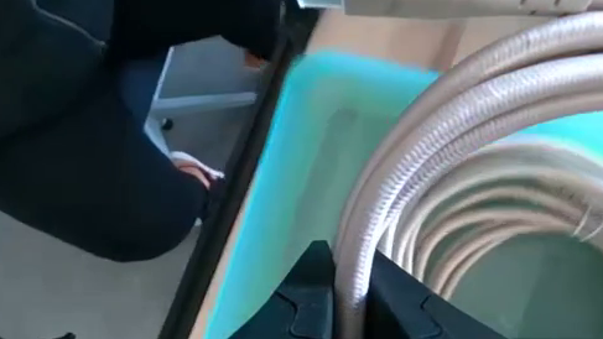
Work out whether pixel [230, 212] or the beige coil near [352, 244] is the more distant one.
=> Pixel [230, 212].
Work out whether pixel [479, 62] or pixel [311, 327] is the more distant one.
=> Pixel [479, 62].
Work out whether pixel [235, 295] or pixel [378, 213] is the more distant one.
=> Pixel [235, 295].
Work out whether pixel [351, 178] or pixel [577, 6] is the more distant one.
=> Pixel [351, 178].
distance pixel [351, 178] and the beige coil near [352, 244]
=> Approx. 17.9 centimeters.
